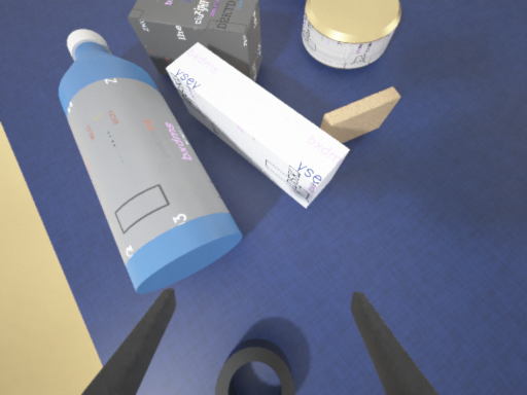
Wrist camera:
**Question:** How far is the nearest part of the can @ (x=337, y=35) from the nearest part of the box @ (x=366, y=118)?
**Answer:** 55mm

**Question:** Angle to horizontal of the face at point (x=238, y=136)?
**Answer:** 90°

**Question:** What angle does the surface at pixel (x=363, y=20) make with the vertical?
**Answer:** 90°

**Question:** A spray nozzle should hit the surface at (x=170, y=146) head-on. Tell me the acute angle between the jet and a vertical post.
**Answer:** 45°

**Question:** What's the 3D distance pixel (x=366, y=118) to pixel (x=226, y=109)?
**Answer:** 107mm

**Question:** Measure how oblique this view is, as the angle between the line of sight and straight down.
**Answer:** 18°

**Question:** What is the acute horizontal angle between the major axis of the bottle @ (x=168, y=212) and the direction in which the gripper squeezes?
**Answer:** 58°

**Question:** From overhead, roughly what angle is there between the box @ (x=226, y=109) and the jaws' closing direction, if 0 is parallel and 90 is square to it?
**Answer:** 41°

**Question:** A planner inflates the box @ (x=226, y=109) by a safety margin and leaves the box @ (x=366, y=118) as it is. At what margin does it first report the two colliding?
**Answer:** 15mm

